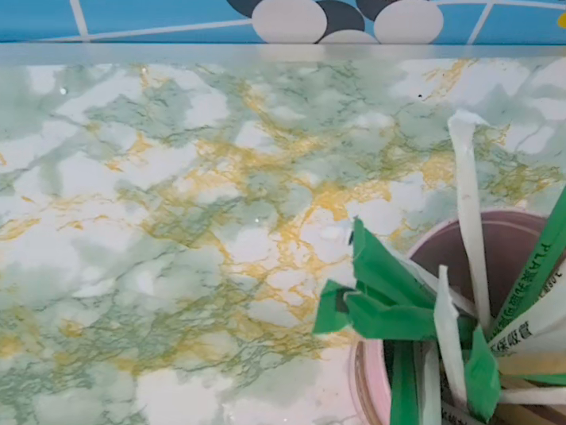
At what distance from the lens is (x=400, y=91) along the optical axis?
41.1 centimetres

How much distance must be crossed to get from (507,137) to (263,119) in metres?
0.19

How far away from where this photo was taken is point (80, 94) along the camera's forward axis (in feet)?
1.33

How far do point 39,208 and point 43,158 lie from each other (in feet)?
0.10

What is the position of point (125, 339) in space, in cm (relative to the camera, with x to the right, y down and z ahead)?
(-9.7, 7.7, 36.5)

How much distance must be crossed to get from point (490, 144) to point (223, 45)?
21.4 centimetres

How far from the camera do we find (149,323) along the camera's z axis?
36.6 centimetres

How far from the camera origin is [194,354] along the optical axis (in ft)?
1.18

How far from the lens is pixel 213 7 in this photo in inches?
16.11

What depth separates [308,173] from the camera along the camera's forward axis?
15.27 inches

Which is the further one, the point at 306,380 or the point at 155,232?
the point at 155,232

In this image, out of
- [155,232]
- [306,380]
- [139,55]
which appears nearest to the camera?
[306,380]

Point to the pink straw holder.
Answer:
(373,391)

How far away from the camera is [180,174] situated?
388 millimetres

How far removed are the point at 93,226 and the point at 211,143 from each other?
0.09m

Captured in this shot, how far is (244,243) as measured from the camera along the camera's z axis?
37.5cm

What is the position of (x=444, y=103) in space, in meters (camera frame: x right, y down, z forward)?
(0.130, -0.081, 0.410)

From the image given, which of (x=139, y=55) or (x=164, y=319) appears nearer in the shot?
(x=164, y=319)
